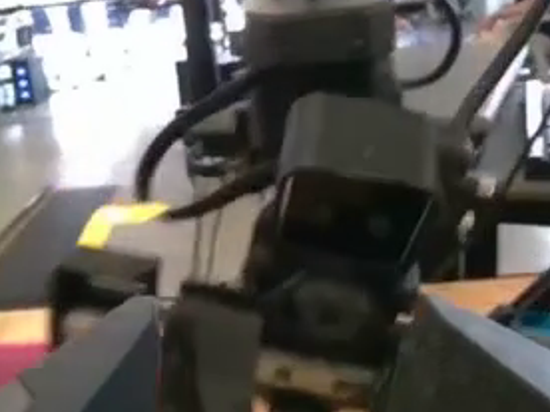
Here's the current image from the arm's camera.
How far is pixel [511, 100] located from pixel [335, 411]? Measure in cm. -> About 99.3 cm, straight-line.
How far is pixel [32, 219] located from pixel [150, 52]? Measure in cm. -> About 215.1 cm, straight-line.
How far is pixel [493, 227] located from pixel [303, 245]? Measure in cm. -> About 61.9 cm, straight-line.
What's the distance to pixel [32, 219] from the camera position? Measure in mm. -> The camera is 3417 mm from pixel [32, 219].
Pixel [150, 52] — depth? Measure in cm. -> I'd say 510.4 cm.
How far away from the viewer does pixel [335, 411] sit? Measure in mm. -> It's about 235 mm away.
